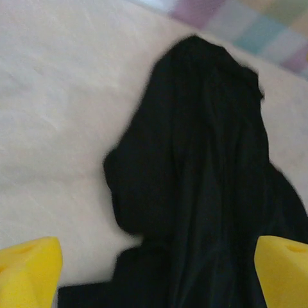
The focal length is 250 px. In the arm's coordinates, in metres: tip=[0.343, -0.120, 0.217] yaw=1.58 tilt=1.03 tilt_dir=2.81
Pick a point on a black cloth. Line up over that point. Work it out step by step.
Black cloth: pixel (211, 173)
Spot straight below the gripper: (59, 272)
Error right in the picture: about 0.174 m
Error up in the picture: about 0.128 m
Picture right, in the arm's axes = (cos(yaw), sin(yaw)) = (cos(1.58), sin(1.58)) = (-0.009, 1.000)
Picture up, in the arm's axes = (-sin(yaw), cos(yaw)) = (-1.000, -0.009)
Move = error right * picture right + error up * picture up = 0.174 * (-0.009, 1.000) + 0.128 * (-1.000, -0.009) = (-0.130, 0.173) m
New position = tip + move = (0.343, -0.120) + (-0.130, 0.173) = (0.213, 0.053) m
Length of the move = sqrt((-0.130)^2 + 0.173^2) = 0.216 m
Lined up to begin with (within 0.02 m)? 0.216 >= 0.02, so no
